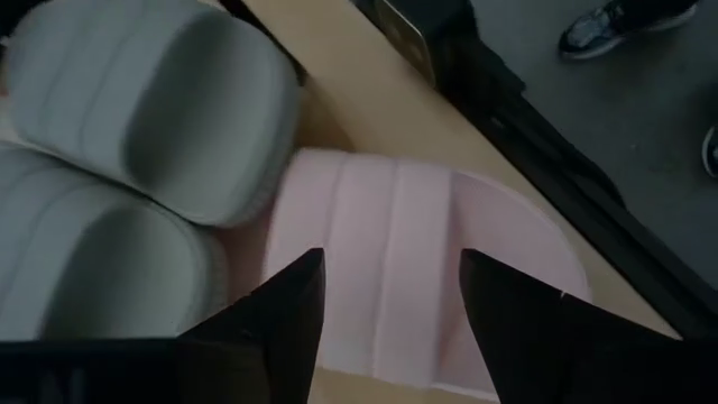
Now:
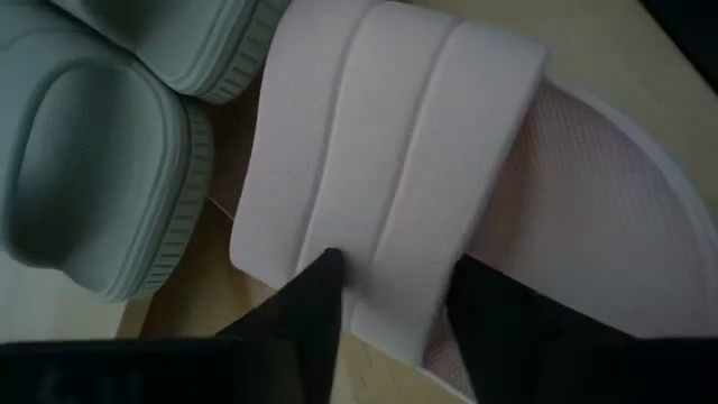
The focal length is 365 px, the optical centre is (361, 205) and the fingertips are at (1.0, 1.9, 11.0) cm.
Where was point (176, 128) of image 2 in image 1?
[202, 251]
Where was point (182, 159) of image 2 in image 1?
[209, 276]
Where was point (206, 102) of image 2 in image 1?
[216, 227]
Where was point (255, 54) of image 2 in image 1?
[262, 196]
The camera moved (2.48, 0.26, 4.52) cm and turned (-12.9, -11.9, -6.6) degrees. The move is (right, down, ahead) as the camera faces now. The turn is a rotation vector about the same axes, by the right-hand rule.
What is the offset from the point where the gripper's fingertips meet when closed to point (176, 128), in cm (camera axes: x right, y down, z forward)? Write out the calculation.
Same point in image 1: (202, 251)
Lens distortion: small
Corrected for the turn = (202, 251) rotated by (12.9, 11.9, 6.6) degrees = (286, 155)
Shift in x = 286 − 176 = 110 px
Pixels from centre = 286 − 361 = -75 px
Depth = (focal length × move right − pixels from centre × move ahead) ÷ shift = (365 × 2.48 − (-75) × 4.52) ÷ 110 = (905.2 − (-339)) ÷ 110 = 1244.2 ÷ 110 = 11.3 cm
Right of the camera = (x − centre x) × depth ÷ focal length = (176 − 361) × 11.3 ÷ 365 = -5.7 cm
Down from the camera = (y − centre y) × depth ÷ focal length = (128 − 205) × 11.3 ÷ 365 = -2.4 cm
Offset = (right, down, depth) − fingertips = (-5.7, -2.4, 11.3) − (1.0, 1.9, 11.0) = (-6.7, -4.3, 0.3) cm
Between the fingers? no
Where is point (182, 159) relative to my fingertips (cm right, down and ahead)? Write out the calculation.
Same point in image 1: (209, 276)
Lens distortion: small
Corrected for the turn = (209, 276) rotated by (12.9, 11.9, 6.6) degrees = (291, 179)
Shift in x = 291 − 182 = 109 px
Pixels from centre = 291 − 361 = -70 px
Depth = (focal length × move right − pixels from centre × move ahead) ÷ shift = (365 × 2.48 − (-70) × 4.52) ÷ 109 = (905.2 − (-316.4)) ÷ 109 = 1221.6 ÷ 109 = 11.2 cm
Right of the camera = (x − centre x) × depth ÷ focal length = (182 − 361) × 11.2 ÷ 365 = -5.5 cm
Down from the camera = (y − centre y) × depth ÷ focal length = (159 − 205) × 11.2 ÷ 365 = -1.4 cm
Offset = (right, down, depth) − fingertips = (-5.5, -1.4, 11.2) − (1.0, 1.9, 11.0) = (-6.5, -3.3, 0.2) cm
Between the fingers? no
